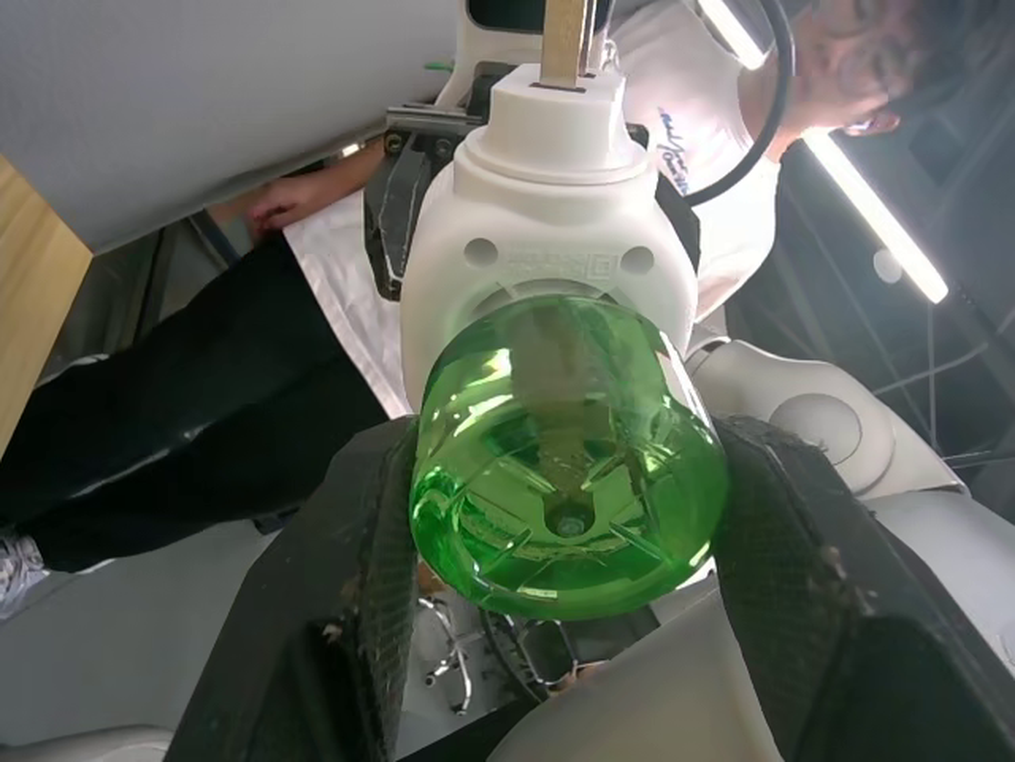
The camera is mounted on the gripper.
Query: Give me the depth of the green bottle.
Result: 7.9 cm
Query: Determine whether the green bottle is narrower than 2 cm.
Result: no
